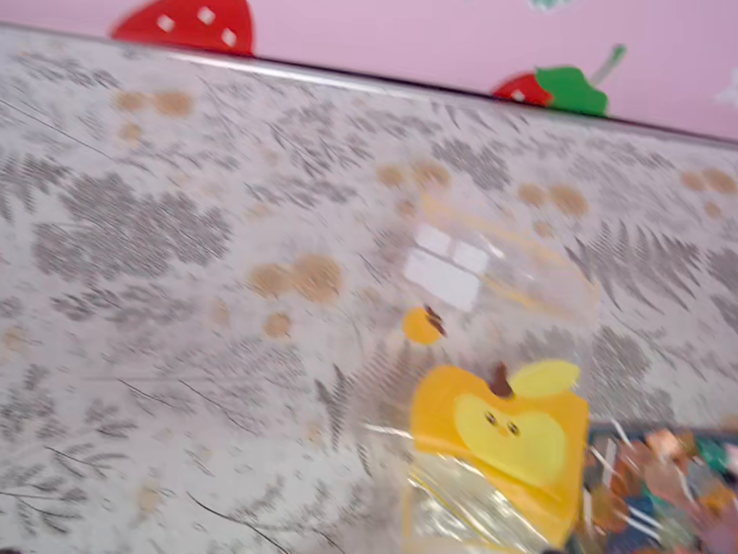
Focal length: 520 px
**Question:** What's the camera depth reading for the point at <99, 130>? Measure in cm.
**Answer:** 42.6 centimetres.

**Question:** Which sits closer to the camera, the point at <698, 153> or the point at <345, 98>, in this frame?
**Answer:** The point at <345, 98>.

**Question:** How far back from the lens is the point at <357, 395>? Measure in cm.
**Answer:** 37.9 centimetres.

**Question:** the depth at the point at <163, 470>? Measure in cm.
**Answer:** 31.1 centimetres.

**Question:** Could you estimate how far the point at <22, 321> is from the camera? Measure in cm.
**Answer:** 32.6 centimetres.

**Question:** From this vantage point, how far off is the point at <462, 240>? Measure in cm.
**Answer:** 48.3 centimetres.

